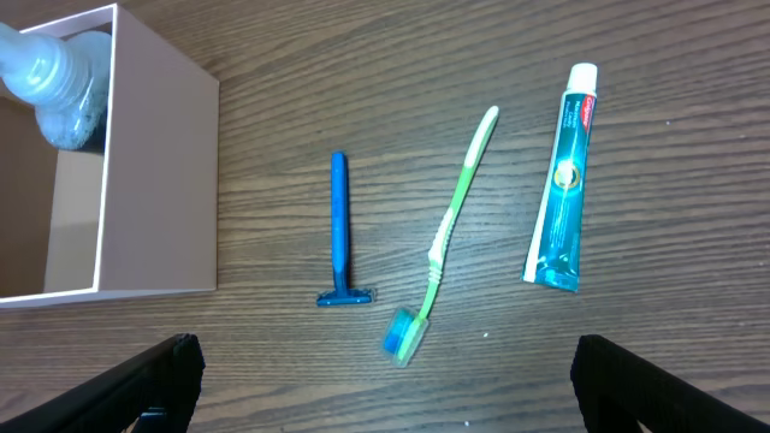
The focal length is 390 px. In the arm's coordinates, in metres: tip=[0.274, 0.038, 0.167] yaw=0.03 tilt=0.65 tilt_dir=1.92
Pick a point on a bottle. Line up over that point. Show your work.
Bottle: pixel (54, 70)
Where the gripper would land: (441, 312)
Error right in the image ≈ -0.210 m
Error up in the image ≈ 0.138 m
Image right, in the arm's axes = (cos(yaw), sin(yaw)) = (cos(0.03), sin(0.03)) = (1.000, 0.030)
Image up, in the arm's axes = (-sin(yaw), cos(yaw)) = (-0.030, 1.000)
Move = error right * image right + error up * image up = -0.210 * (1.000, 0.030) + 0.138 * (-0.030, 1.000) = (-0.214, 0.132) m
New position = tip + move = (0.274, 0.038) + (-0.214, 0.132) = (0.060, 0.170) m
Distance to move = sqrt((-0.214)^2 + 0.132^2) = 0.251 m
Lined up before moving (within 0.02 m)? 0.251 >= 0.02, so no
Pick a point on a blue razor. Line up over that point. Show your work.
Blue razor: pixel (345, 296)
Where the gripper would land: (441, 312)
Error right in the image ≈ -0.066 m
Error up in the image ≈ 0.011 m
Image right, in the arm's axes = (cos(yaw), sin(yaw)) = (cos(0.03), sin(0.03)) = (1.000, 0.030)
Image up, in the arm's axes = (-sin(yaw), cos(yaw)) = (-0.030, 1.000)
Move = error right * image right + error up * image up = -0.066 * (1.000, 0.030) + 0.011 * (-0.030, 1.000) = (-0.066, 0.009) m
New position = tip + move = (0.274, 0.038) + (-0.066, 0.009) = (0.208, 0.047) m
Distance to move = sqrt((-0.066)^2 + 0.009^2) = 0.067 m
Lined up before moving (within 0.02 m)? 0.067 >= 0.02, so no
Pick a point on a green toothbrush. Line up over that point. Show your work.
Green toothbrush: pixel (407, 328)
Where the gripper would land: (441, 312)
Error right in the image ≈ -0.022 m
Error up in the image ≈ -0.009 m
Image right, in the arm's axes = (cos(yaw), sin(yaw)) = (cos(0.03), sin(0.03)) = (1.000, 0.030)
Image up, in the arm's axes = (-sin(yaw), cos(yaw)) = (-0.030, 1.000)
Move = error right * image right + error up * image up = -0.022 * (1.000, 0.030) + (-0.009) * (-0.030, 1.000) = (-0.022, -0.010) m
New position = tip + move = (0.274, 0.038) + (-0.022, -0.010) = (0.252, 0.028) m
Distance to move = sqrt((-0.022)^2 + (-0.010)^2) = 0.024 m
Lined up before moving (within 0.02 m)? 0.024 >= 0.02, so no
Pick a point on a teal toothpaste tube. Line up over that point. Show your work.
Teal toothpaste tube: pixel (551, 265)
Where the gripper would land: (441, 312)
Error right in the image ≈ 0.069 m
Error up in the image ≈ 0.032 m
Image right, in the arm's axes = (cos(yaw), sin(yaw)) = (cos(0.03), sin(0.03)) = (1.000, 0.030)
Image up, in the arm's axes = (-sin(yaw), cos(yaw)) = (-0.030, 1.000)
Move = error right * image right + error up * image up = 0.069 * (1.000, 0.030) + 0.032 * (-0.030, 1.000) = (0.068, 0.034) m
New position = tip + move = (0.274, 0.038) + (0.068, 0.034) = (0.342, 0.072) m
Distance to move = sqrt(0.068^2 + 0.034^2) = 0.076 m
Lined up before moving (within 0.02 m)? 0.076 >= 0.02, so no
